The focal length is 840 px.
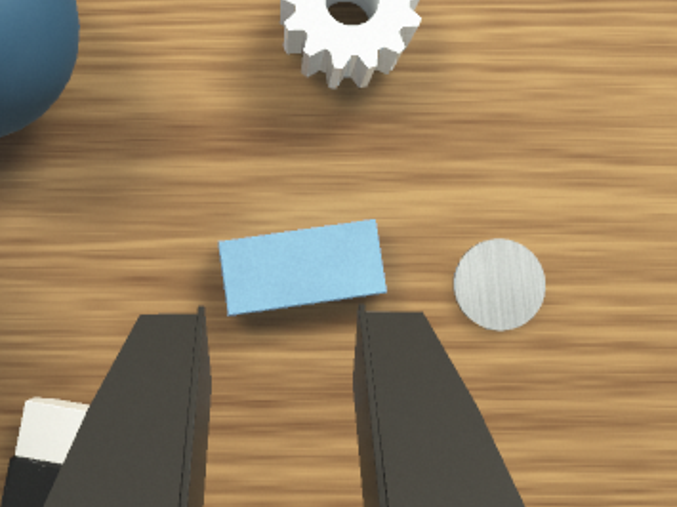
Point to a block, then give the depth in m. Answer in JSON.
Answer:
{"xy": [302, 267], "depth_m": 0.219}

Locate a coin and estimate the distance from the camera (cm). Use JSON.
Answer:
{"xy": [498, 284], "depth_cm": 23.2}

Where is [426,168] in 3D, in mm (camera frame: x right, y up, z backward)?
(24, 24, -234)

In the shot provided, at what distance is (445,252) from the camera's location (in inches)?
9.18

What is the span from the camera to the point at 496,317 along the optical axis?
23.1 centimetres

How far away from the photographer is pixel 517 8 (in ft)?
0.78

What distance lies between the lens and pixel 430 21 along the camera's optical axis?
9.28 inches

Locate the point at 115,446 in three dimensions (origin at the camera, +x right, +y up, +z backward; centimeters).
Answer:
(-2.6, -2.3, -9.8)

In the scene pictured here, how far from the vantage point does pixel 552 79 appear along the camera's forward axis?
238 mm

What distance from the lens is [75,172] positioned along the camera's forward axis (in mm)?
226

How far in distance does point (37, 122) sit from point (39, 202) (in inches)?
0.87

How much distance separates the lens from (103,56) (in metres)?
0.23

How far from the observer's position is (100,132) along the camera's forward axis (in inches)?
8.94
